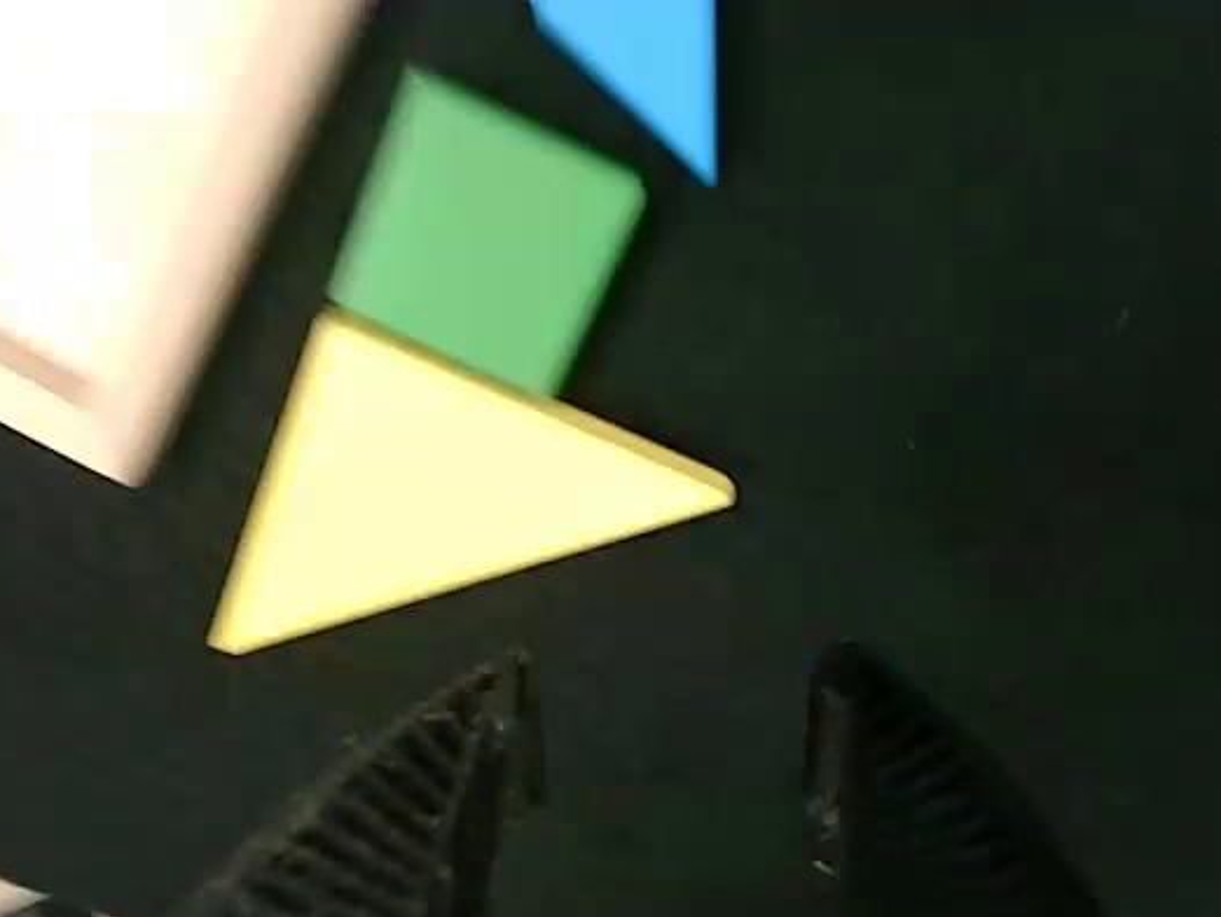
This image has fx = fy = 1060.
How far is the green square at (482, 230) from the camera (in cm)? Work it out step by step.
True size: about 3.5 cm
Edge pixels: (428, 346), (534, 122)
Size in pixels = sqrt((534 - 428)^2 + (346 - 122)^2) = 248 px
Depth = focal length * true size / size in pixels = 1060 * 3.5 / 248 = 15.0 cm
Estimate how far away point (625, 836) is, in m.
0.213
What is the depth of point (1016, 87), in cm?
14.5
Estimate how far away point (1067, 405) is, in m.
0.166
